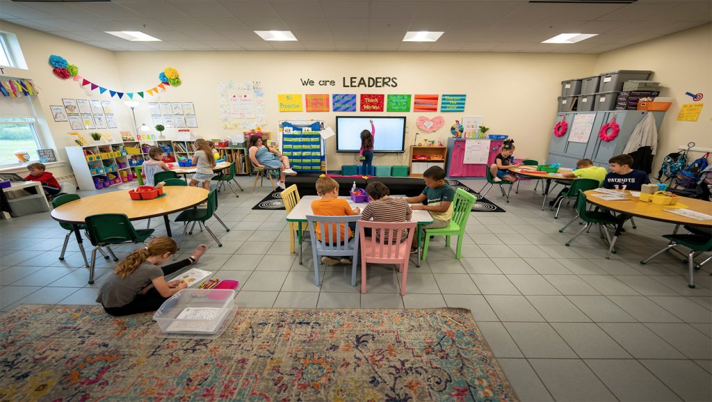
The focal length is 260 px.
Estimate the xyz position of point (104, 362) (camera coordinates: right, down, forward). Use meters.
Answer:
(-1.86, 1.19, 1.90)

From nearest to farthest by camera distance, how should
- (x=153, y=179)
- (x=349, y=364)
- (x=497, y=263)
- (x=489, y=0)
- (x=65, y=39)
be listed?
(x=349, y=364)
(x=497, y=263)
(x=489, y=0)
(x=153, y=179)
(x=65, y=39)

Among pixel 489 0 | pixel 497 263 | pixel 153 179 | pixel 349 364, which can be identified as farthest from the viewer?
pixel 153 179

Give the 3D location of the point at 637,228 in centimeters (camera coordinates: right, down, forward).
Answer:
(456, 44, 415)

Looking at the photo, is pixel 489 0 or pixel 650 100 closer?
pixel 489 0

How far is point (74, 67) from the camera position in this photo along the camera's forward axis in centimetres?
589

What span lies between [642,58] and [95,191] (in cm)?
1286

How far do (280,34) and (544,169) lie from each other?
20.6 feet

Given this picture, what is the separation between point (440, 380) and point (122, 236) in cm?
327

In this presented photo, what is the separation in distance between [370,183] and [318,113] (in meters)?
5.35

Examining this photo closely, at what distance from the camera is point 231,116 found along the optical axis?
737 cm

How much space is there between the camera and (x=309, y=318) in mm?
2283

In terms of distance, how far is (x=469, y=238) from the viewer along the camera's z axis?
383 cm

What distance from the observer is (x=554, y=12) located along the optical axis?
14.0 ft

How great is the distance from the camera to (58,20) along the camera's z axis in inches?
185

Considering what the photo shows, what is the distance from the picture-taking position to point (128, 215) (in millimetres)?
2713

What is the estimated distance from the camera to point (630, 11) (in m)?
4.16

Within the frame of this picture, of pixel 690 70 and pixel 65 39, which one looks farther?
pixel 65 39

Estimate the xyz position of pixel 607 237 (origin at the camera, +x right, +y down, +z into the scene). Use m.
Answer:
(3.48, 0.51, 3.55)

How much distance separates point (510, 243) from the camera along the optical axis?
370cm

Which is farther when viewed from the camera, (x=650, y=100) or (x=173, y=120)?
(x=173, y=120)

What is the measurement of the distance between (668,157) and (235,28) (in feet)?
29.3

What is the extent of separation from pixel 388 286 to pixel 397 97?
5965 mm
